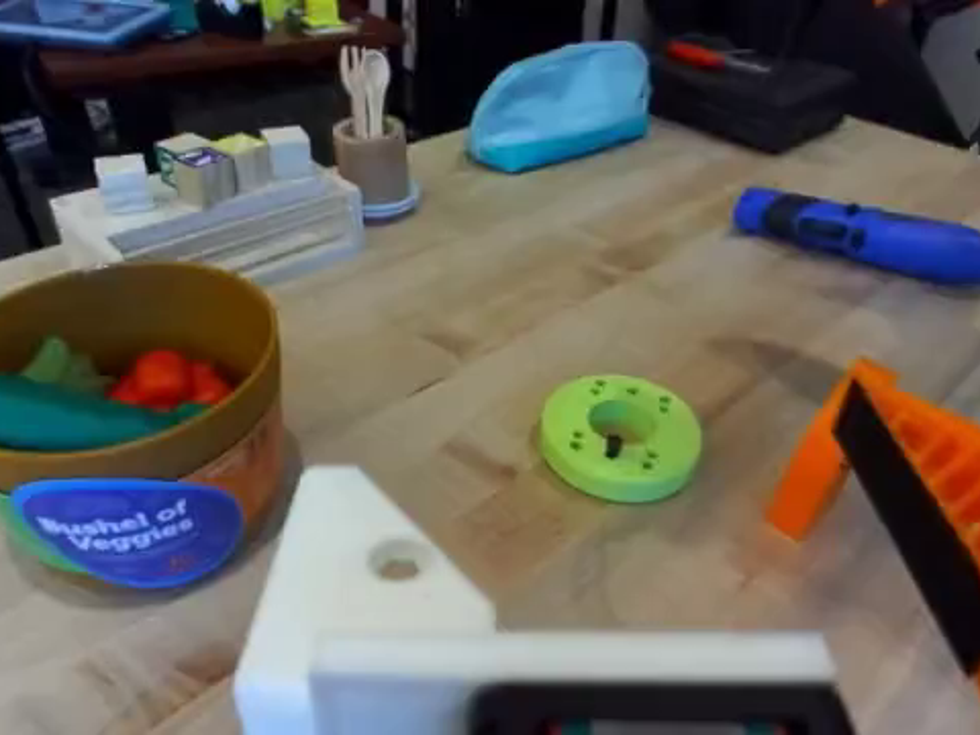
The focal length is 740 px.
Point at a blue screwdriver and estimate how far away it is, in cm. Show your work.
Position in the image: (948, 254)
Edge pixels: (881, 268), (891, 212)
Apparent size = √((891 - 881)² + (268 - 212)²) = 57 px
True size ≈ 4.4 cm
Distance = focal length · true size / apparent size = 740 · 4.4 / 57 = 57.1 cm
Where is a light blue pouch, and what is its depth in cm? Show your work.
Position in the image: (562, 105)
Edge pixels: (544, 54), (571, 157)
Apparent size = √((571 - 544)² + (157 - 54)²) = 106 px
True size ≈ 9.8 cm
Distance = focal length · true size / apparent size = 740 · 9.8 / 106 = 68.4 cm
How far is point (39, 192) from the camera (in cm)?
250.4
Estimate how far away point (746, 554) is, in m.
0.36
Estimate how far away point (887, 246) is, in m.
0.58
